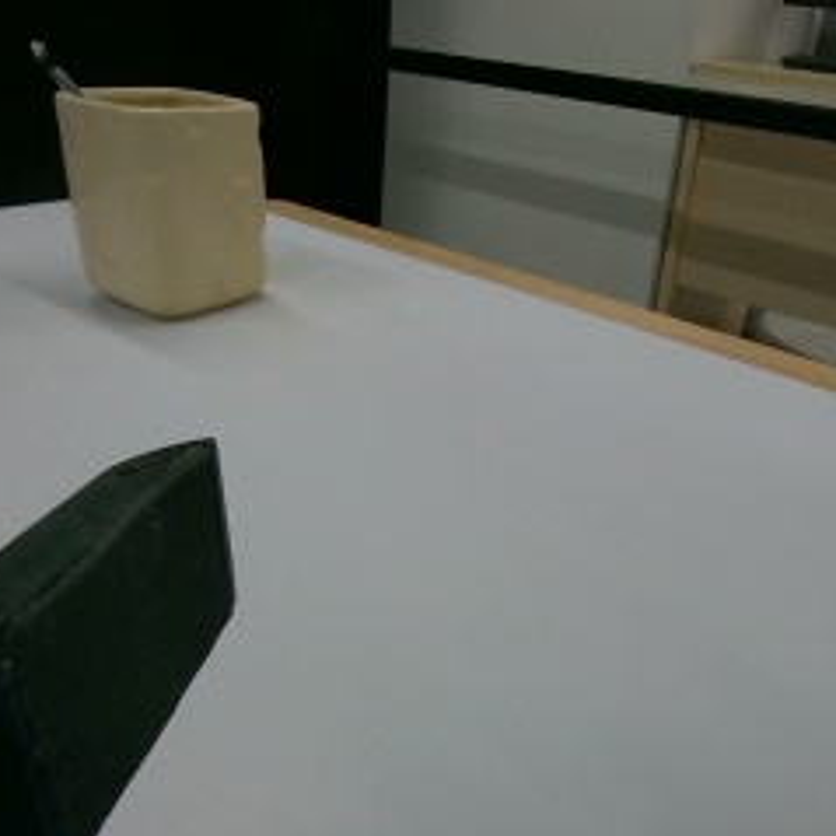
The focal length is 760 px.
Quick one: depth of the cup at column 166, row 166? Around 37.5 centimeters.
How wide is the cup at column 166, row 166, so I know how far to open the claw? Around 9.7 centimeters.
